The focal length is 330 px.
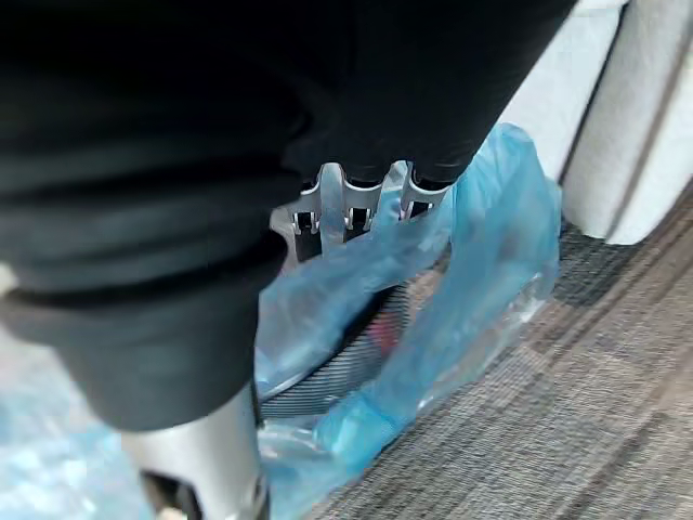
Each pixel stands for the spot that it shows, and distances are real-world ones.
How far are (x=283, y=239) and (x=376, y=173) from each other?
57 millimetres

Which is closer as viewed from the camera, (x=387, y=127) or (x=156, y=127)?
(x=156, y=127)

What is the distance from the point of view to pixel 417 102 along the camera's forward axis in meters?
0.056

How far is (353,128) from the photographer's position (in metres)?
0.063

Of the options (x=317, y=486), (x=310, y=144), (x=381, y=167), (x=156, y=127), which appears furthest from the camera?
(x=317, y=486)

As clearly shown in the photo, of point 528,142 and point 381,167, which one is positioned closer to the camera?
point 381,167

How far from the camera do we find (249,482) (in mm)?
78

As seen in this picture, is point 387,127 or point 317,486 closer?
point 387,127

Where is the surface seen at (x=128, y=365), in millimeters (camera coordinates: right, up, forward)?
(-36, -16, 56)

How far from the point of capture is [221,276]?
0.186 ft

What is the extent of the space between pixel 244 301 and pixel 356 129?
0.039 meters

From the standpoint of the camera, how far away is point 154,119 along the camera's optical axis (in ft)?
0.134

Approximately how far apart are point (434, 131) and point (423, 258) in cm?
8.7

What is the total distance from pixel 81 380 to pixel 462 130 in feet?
0.286

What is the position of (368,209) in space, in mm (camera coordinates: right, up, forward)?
(14, 28, 144)

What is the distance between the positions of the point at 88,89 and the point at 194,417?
5.7 centimetres

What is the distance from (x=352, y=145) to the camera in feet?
0.224

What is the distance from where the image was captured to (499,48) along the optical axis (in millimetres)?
47

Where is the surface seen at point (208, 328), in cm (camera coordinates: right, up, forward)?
(-2.3, -1.0, 5.9)

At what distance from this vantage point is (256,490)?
81 mm

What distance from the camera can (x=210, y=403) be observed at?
66 millimetres

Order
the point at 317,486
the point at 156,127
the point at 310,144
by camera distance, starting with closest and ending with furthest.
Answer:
the point at 156,127 → the point at 310,144 → the point at 317,486
